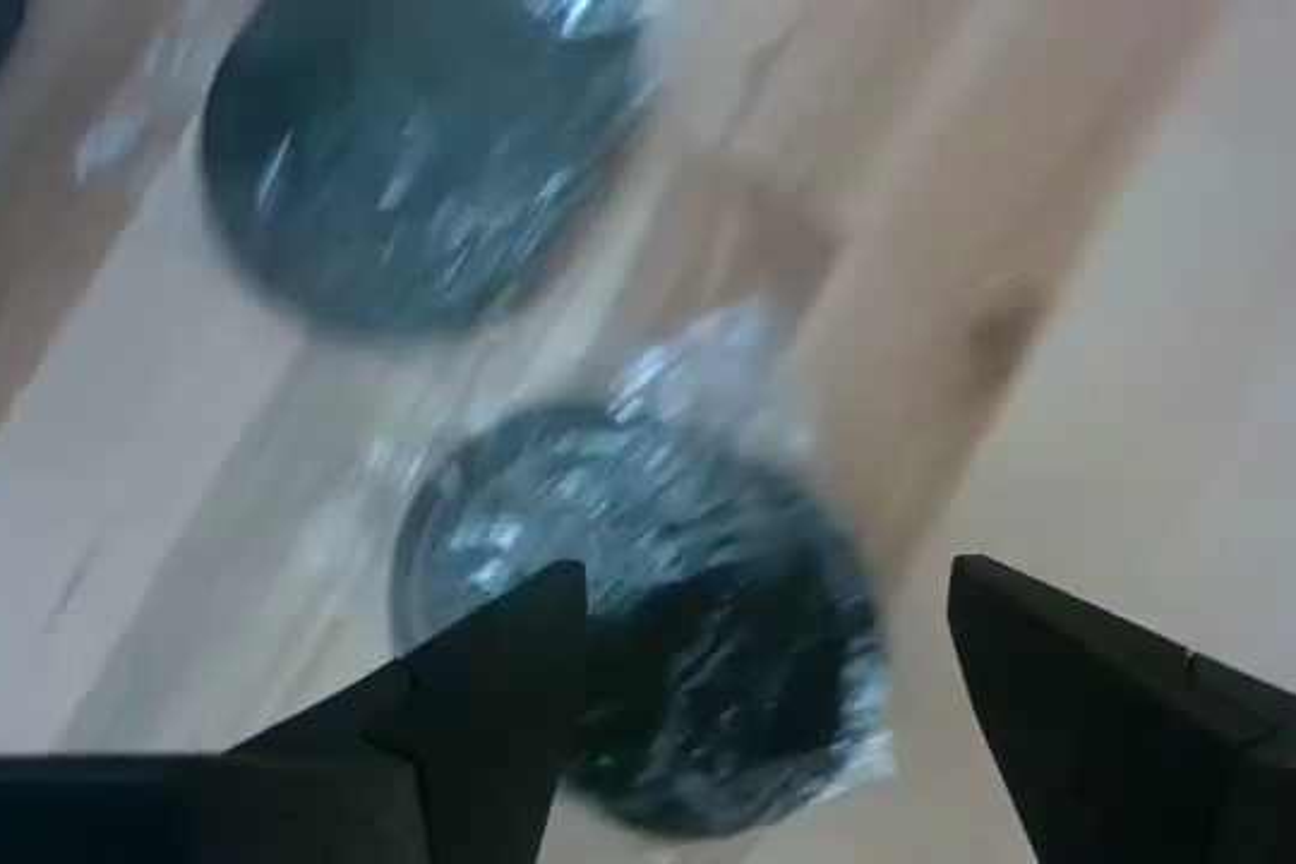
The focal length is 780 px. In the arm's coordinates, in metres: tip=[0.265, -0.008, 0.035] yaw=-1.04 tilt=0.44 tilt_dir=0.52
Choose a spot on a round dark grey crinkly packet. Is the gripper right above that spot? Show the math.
Round dark grey crinkly packet: at (735, 649)
Going straight down, the gripper lands at: (755, 555)
Gap right in the image ≈ -0.004 m
Gap up in the image ≈ -0.019 m
Image right, in the arm's axes = (cos(yaw), sin(yaw)) = (cos(-1.04), sin(-1.04)) = (0.506, -0.862)
Image up, in the arm's axes = (-sin(yaw), cos(yaw)) = (0.862, 0.506)
Move = gap right * image right + gap up * image up = -0.004 * (0.506, -0.862) + (-0.019) * (0.862, 0.506) = (-0.018, -0.006) m
Target = tip + move = (0.265, -0.008) + (-0.018, -0.006) = (0.247, -0.014) m
Distance to move = sqrt((-0.018)^2 + (-0.006)^2) = 0.019 m
Lined up (within 0.02 m)? 0.019 < 0.02, so yes
